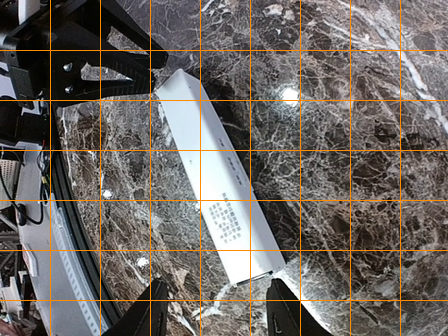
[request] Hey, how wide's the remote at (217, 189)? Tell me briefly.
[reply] I'd say 34 mm.
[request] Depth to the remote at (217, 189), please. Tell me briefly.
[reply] It's roughly 139 mm from the lens.
